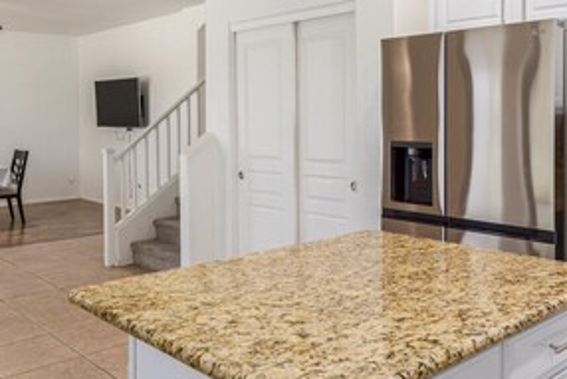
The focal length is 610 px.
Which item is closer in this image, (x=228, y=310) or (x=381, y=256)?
(x=228, y=310)

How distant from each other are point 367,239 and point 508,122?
0.97 meters

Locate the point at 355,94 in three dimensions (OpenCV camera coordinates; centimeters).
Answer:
(44, -59, 374)

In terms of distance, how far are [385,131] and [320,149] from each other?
0.75 metres

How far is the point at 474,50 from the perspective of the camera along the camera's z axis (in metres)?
2.91

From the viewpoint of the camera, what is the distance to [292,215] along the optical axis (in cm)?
423

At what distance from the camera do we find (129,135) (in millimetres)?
8711

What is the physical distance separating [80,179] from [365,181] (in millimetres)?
7221

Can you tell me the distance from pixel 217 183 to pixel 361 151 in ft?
4.56

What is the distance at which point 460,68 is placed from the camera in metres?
2.97

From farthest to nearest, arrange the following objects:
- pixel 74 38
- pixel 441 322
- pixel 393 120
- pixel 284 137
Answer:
1. pixel 74 38
2. pixel 284 137
3. pixel 393 120
4. pixel 441 322

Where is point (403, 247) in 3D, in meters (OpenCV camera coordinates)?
(0.42, 0.19, 2.24)

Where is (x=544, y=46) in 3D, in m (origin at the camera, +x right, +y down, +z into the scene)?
(1.12, -0.62, 2.67)

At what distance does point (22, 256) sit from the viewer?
5.95 m

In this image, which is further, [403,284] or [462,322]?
[403,284]

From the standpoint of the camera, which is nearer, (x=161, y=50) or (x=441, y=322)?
(x=441, y=322)

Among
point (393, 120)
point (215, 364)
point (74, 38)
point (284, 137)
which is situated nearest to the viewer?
point (215, 364)

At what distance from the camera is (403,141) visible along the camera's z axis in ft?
10.6

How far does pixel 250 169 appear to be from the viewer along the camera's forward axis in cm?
451

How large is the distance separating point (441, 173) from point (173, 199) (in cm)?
353

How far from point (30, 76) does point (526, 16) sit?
7.98 m

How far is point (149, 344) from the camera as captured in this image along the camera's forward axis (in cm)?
139

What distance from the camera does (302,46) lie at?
4032mm
